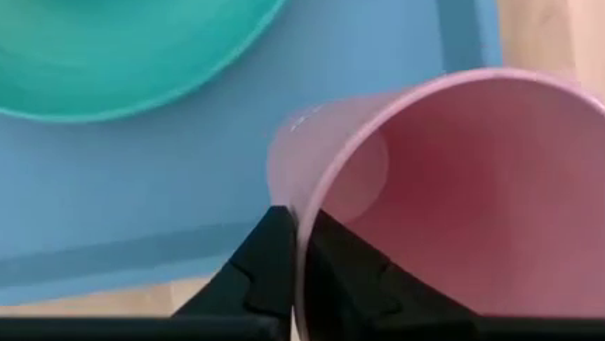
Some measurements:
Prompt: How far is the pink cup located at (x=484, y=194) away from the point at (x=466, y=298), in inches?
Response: around 1.2 in

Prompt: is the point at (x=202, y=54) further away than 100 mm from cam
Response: yes

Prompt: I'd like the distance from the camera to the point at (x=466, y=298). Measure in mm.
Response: around 135 mm

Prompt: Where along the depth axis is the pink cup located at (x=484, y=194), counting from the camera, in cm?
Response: around 14.4 cm

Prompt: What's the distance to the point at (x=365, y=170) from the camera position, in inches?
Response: around 7.2 in

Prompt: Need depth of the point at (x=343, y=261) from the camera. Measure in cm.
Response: around 7.7 cm

